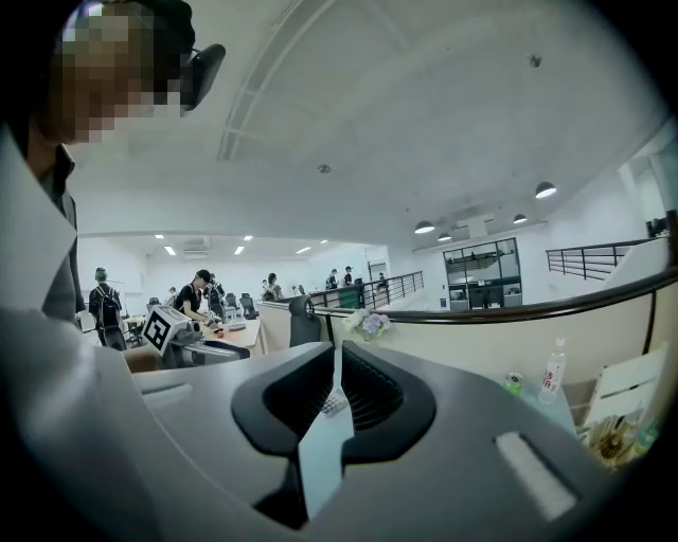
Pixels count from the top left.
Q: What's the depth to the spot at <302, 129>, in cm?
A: 201
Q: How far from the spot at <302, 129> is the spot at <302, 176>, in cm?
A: 103
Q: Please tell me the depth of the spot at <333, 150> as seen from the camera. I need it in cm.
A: 255
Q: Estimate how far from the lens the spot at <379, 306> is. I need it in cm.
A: 463
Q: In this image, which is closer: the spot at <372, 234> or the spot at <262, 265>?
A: spot at <372, 234>
